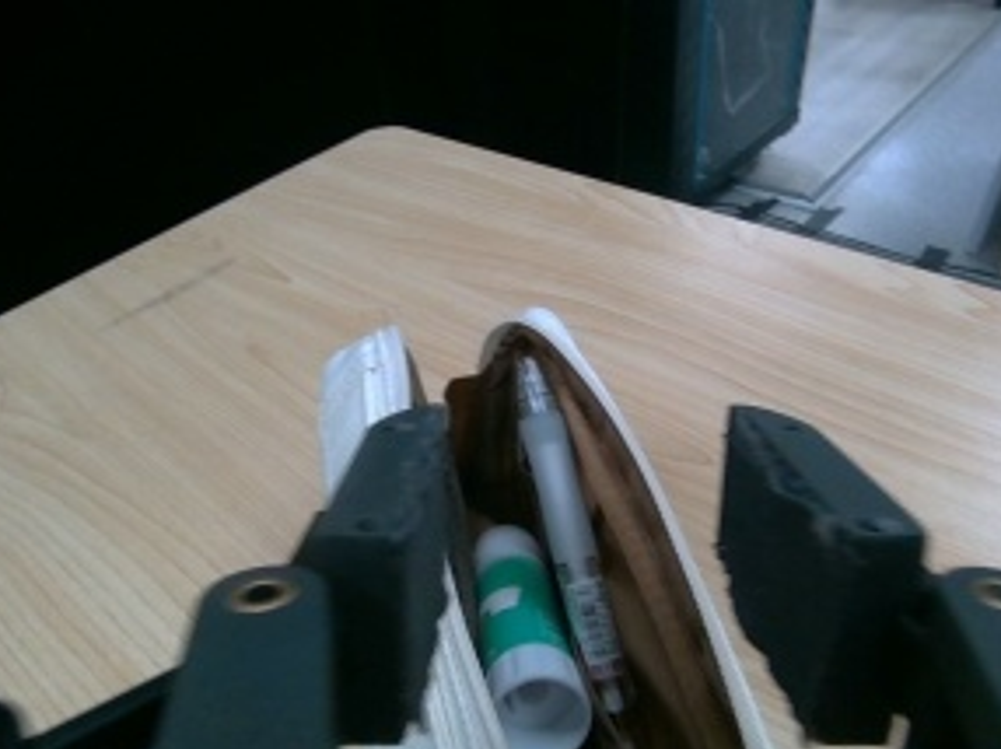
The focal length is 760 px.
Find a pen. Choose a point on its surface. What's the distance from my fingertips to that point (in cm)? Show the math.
Where the fingertips would meet: pixel (582, 478), depth ≈ 11.2 cm
Pen: pixel (544, 425), depth ≈ 19.7 cm
Ahead = object depth - fingertip depth = 19.7 - 11.2 = 8.5 cm
Right of the fingertips ≈ -0.3 cm
Down from the fingertips ≈ -0.7 cm
Straight-line distance = sqrt(ahead^2 + right^2 + down^2) = sqrt(8.5^2 + (-0.3)^2 + (-0.7)^2) = 8.5 cm
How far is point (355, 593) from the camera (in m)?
0.075
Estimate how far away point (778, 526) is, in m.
0.084
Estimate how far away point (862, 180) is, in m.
1.789
